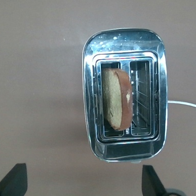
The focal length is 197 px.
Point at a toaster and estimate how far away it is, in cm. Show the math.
Position in the image: (124, 37)
Edges: (122, 28), (128, 161)
Apparent size = sqrt((128 - 122)^2 + (161 - 28)^2) = 133 px
Physical size ≈ 25.1 cm
Distance = focal length * physical size / apparent size = 197 * 25.1 / 133 = 37.2 cm
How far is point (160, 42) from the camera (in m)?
0.348
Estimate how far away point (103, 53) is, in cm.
34.8
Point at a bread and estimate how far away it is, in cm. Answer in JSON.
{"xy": [117, 98], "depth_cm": 33.0}
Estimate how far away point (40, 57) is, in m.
0.523
